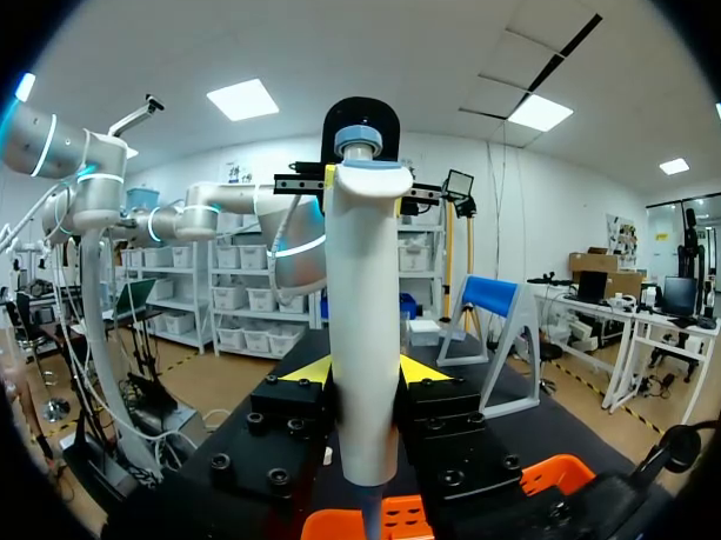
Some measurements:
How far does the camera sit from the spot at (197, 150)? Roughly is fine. about 2.7 m
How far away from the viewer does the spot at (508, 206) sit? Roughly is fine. about 2.6 m
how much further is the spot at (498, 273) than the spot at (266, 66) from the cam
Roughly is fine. about 1.2 m
